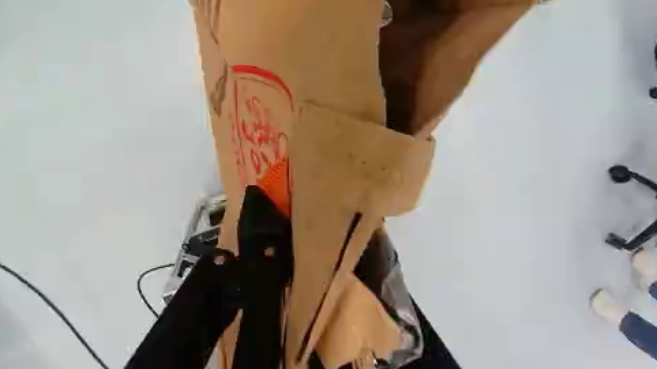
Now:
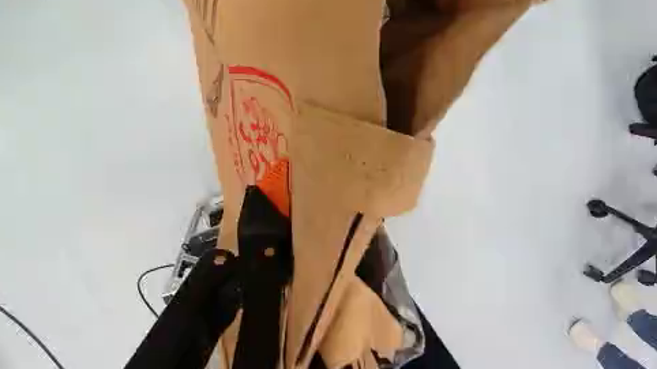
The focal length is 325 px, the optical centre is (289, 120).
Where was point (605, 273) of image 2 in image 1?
[628, 240]
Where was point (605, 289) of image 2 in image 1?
[627, 257]
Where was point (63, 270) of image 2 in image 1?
[83, 237]
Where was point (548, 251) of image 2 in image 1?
[570, 218]
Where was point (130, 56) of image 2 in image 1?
[150, 16]
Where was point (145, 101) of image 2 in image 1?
[166, 62]
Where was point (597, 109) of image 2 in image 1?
[619, 73]
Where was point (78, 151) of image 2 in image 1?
[98, 114]
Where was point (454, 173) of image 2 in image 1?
[476, 138]
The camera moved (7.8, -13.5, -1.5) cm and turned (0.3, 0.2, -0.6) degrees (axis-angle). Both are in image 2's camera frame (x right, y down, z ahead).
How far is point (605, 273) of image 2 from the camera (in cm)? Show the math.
Same point in image 1: (628, 240)
Lens distortion: too large to triangulate
Depth by eye ≈ 154.5 cm
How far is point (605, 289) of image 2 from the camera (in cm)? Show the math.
Same point in image 1: (627, 257)
Lens distortion: too large to triangulate
Depth by eye ≈ 157.4 cm
